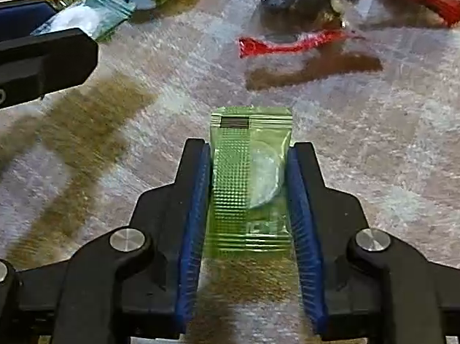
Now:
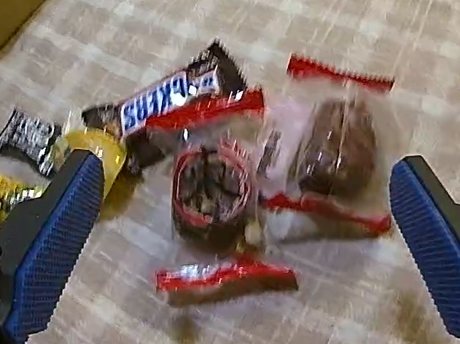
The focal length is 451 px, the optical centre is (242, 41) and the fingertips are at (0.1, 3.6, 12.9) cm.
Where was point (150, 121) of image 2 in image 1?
out of view
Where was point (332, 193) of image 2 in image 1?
out of view
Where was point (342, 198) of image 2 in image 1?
out of view
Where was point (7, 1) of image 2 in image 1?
out of view
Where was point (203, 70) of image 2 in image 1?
out of view
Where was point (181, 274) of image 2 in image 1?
[266, 41]
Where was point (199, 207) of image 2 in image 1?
out of view
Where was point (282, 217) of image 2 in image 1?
out of view
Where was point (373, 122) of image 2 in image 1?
out of view
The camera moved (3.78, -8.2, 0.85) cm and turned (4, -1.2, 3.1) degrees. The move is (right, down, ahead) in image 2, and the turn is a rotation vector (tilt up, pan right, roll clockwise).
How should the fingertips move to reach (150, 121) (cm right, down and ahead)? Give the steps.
In image 1: out of view, so can't triangulate
Depth ≈ 20.0 cm
Right of the camera = (x - centre x) · depth / focal length = (150 - 242) · 20.0 / 451 = -4.1 cm
Down from the camera = (y - centre y) · depth / focal length = (121 - 41) · 20.0 / 451 = 3.5 cm
From the fingertips = (right, down, depth) - fingertips = (-4.1, 3.5, 20.0) - (0.1, 3.6, 12.9) = (-4.2, -0.1, 7.1) cm
Would the fingertips close on that exact spot? no
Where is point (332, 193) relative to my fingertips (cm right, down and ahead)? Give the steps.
In image 1: out of view, so can't triangulate
Depth ≈ 16.3 cm
Right of the camera ≈ 3.5 cm
Down from the camera ≈ 5.8 cm
From the fingertips = (right, down, depth) - fingertips = (3.5, 5.8, 16.3) - (0.1, 3.6, 12.9) = (3.4, 2.2, 3.4) cm
Would the fingertips close on that exact spot? no
